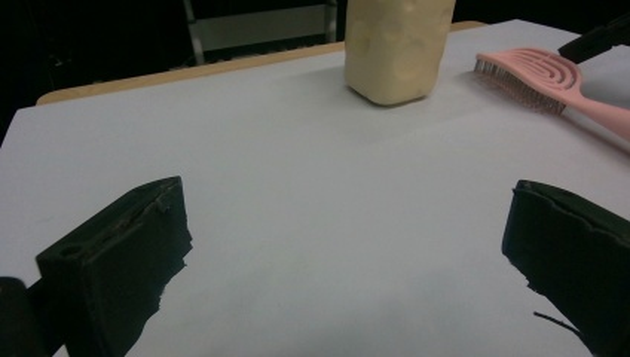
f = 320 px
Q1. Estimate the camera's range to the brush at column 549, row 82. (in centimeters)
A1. Roughly 32.2 cm from the viewpoint.

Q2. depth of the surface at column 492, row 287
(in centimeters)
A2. Its depth is about 17.7 cm.

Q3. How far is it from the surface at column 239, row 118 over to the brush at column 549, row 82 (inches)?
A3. Close to 12.3 in.

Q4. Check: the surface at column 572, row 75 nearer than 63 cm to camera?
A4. yes

